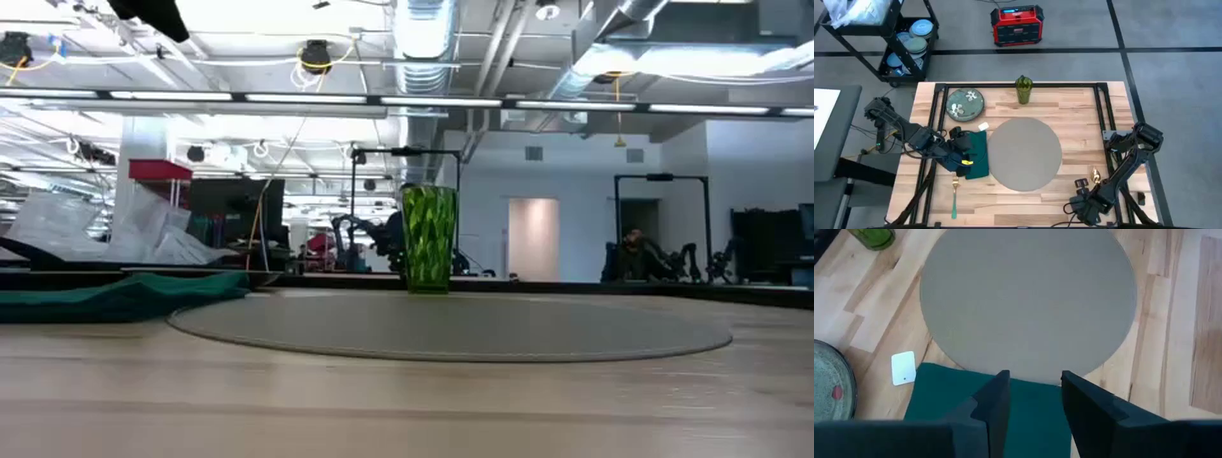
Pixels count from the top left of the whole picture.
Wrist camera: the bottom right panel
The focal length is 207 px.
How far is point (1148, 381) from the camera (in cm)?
31.7
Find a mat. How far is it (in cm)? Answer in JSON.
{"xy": [1027, 292], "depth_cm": 35.7}
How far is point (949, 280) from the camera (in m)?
0.366
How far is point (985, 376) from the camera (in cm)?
30.5
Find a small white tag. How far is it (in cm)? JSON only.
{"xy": [904, 368], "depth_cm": 31.9}
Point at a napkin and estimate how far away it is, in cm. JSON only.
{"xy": [1031, 414], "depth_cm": 29.1}
